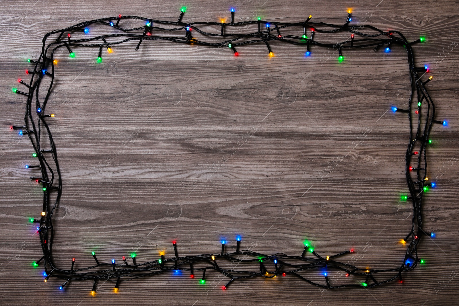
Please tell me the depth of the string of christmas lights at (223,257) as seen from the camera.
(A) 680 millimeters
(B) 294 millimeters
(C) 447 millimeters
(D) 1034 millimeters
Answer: A
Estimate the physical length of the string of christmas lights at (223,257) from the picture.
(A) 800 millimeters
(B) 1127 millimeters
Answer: A
